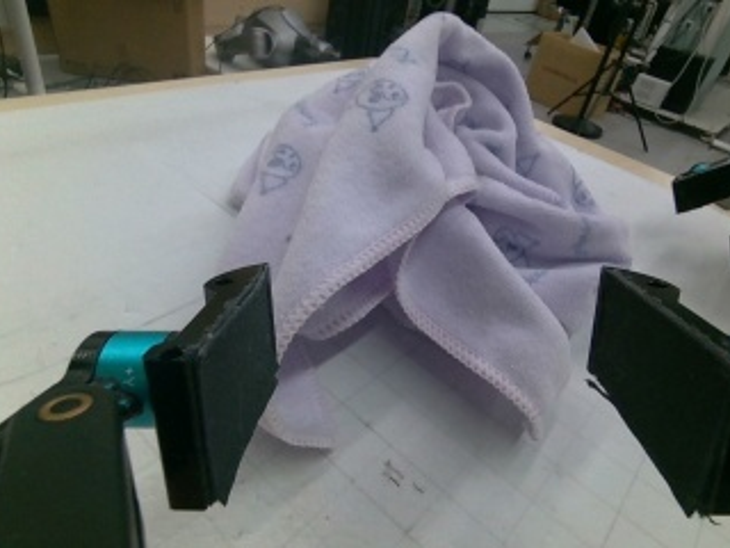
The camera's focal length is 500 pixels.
camera range to point <99, 350> - 79 mm.
farther from lens, point <573, 464> or point <678, 65> - Point <678, 65>.
deeper of point <719, 133> and the towel seen at <416, 229> - Point <719, 133>.
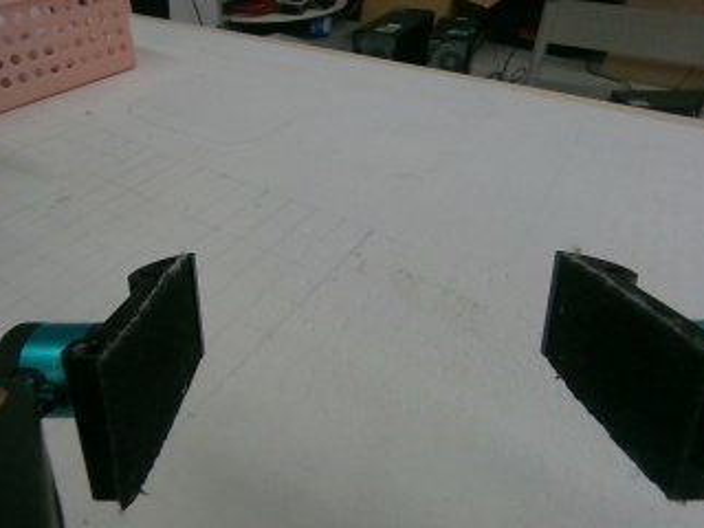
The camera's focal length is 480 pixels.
camera range to point <42, 69> - 413 mm.
farther from lens, point <106, 328> or point <245, 436> - Point <245, 436>.
deeper of point <643, 500> and point <456, 383> - Point <456, 383>.
